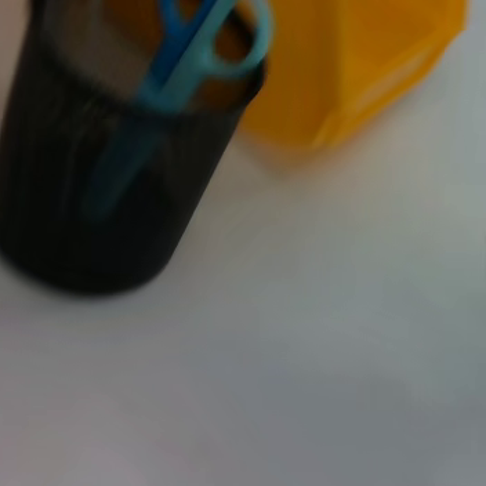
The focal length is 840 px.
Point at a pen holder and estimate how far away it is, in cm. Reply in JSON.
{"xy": [93, 158], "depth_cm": 28.6}
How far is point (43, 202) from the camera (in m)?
0.304
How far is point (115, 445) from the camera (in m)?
0.298
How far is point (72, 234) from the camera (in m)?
0.311
